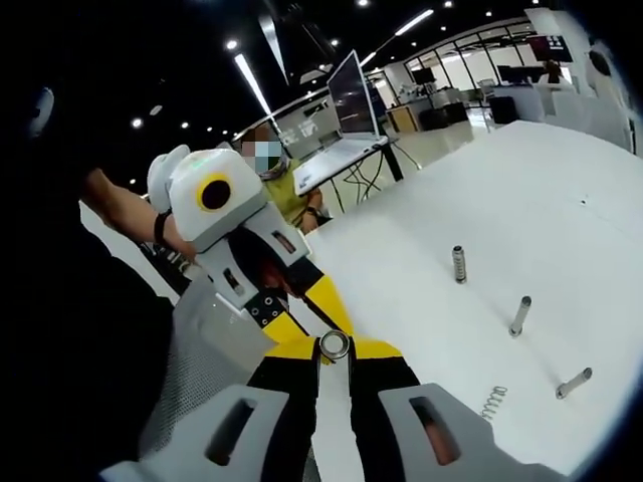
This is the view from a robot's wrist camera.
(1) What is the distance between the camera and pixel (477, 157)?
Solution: 48.8 cm.
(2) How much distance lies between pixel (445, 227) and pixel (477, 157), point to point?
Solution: 35.8 cm.
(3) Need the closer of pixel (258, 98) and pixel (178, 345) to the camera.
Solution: Pixel (178, 345).
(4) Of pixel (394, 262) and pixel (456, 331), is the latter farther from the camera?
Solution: No.
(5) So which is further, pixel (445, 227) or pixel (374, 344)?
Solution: Pixel (445, 227).
